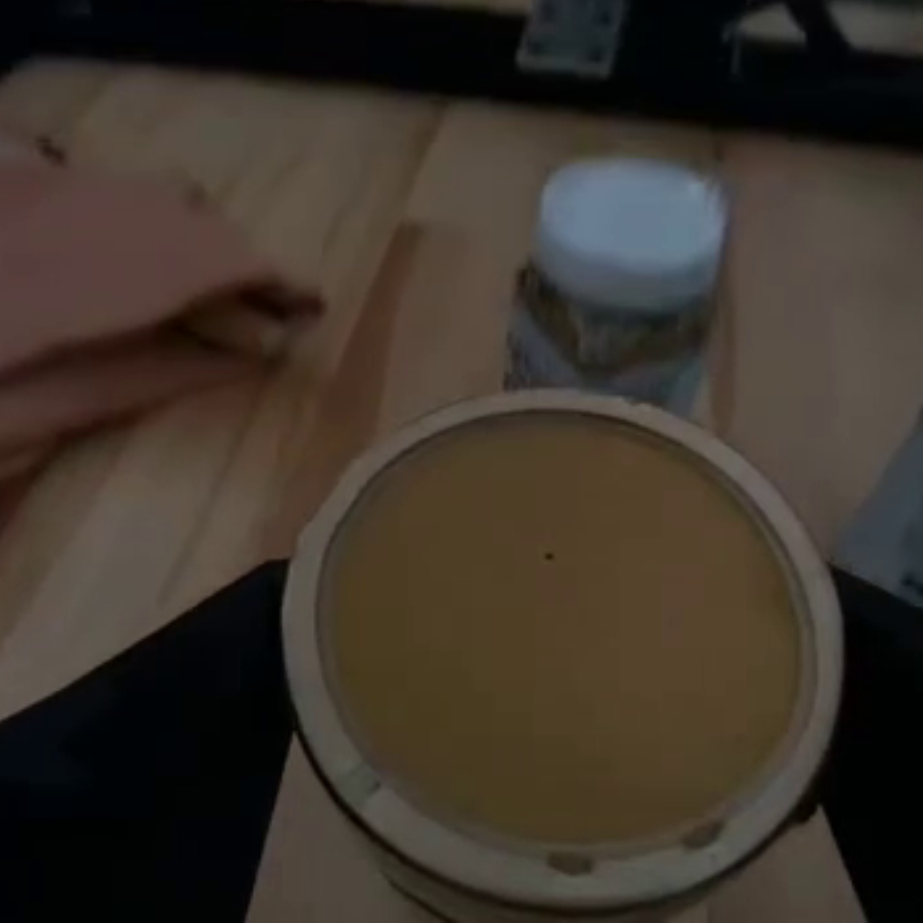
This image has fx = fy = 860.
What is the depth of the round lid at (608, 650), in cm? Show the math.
Real size ≈ 5.7 cm
Endpoints: (288, 650), (839, 650)
Apparent size = 839 - 288 = 551 px
Distance from the camera = focal length × real size / apparent size = 860 × 5.7 / 551 = 8.9 cm
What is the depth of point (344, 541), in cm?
9.8
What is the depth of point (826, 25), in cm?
45.8
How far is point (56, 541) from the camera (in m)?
0.27
